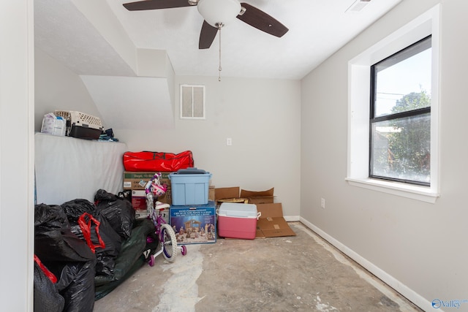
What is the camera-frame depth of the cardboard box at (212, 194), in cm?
282.6
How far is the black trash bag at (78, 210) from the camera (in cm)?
164.6
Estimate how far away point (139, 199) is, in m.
2.717
